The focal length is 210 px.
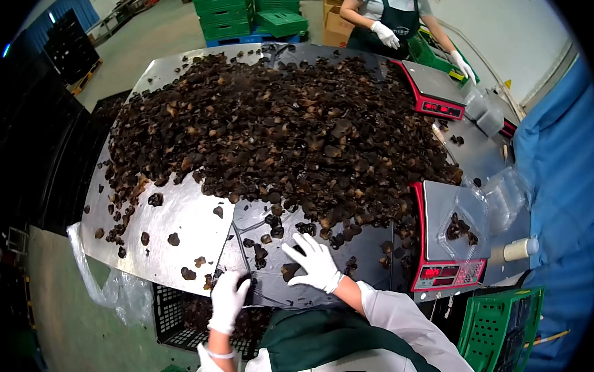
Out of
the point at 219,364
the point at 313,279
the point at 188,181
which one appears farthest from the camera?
the point at 188,181

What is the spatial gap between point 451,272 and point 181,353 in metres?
1.932

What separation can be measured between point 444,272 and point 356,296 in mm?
301

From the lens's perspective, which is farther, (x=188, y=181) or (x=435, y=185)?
(x=188, y=181)

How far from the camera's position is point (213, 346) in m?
0.312

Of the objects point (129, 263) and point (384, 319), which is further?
point (129, 263)

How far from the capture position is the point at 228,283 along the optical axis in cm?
40.2

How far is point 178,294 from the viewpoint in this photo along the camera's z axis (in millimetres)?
846

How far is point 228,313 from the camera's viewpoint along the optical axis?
0.357 meters

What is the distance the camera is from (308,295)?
491 millimetres

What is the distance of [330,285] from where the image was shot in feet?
1.437

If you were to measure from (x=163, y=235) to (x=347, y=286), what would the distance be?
549 millimetres

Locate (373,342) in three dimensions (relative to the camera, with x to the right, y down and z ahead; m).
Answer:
(0.104, 0.206, 0.208)

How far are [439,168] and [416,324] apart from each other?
1.781 feet

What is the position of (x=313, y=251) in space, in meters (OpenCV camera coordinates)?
(0.040, 0.156, 0.485)

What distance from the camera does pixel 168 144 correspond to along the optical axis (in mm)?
608

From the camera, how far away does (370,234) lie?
555 millimetres

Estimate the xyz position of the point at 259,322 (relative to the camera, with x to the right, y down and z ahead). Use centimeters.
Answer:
(-17.8, 64.9, 83.3)

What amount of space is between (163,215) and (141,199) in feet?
0.411

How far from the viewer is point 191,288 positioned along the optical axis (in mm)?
484

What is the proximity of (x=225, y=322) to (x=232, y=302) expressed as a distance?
4.7 centimetres

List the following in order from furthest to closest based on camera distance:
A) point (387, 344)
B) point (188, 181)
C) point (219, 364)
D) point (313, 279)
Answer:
point (188, 181) → point (313, 279) → point (219, 364) → point (387, 344)
